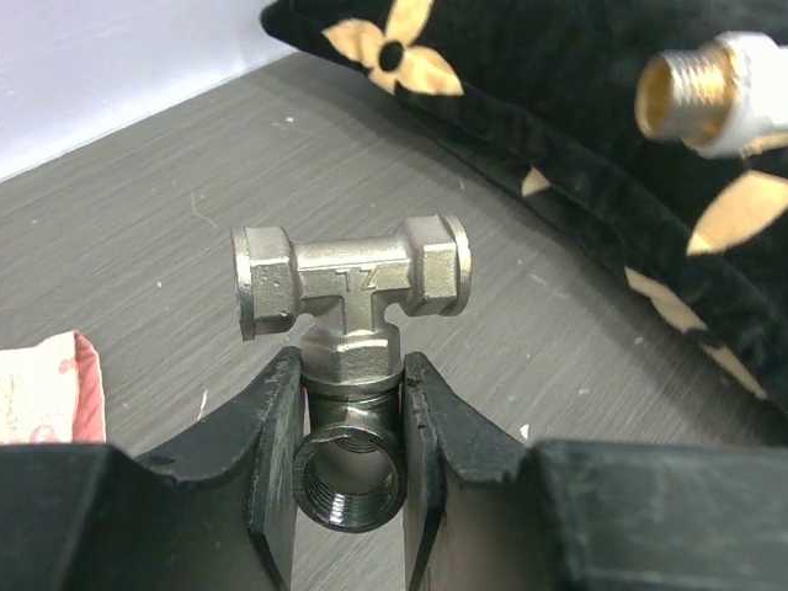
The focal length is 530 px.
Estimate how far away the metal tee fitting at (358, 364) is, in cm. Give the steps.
Actual span ≈ 6.9 cm
Opposite edges: (351, 239), (369, 528)
Apparent span = √((369 - 351)² + (528 - 239)²) = 290 px
Distance from the camera = focal length · actual span / apparent span = 530 · 6.9 / 290 = 12.6 cm
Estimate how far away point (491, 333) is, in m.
0.45
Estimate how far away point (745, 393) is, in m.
0.43
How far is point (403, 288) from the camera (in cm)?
12.3
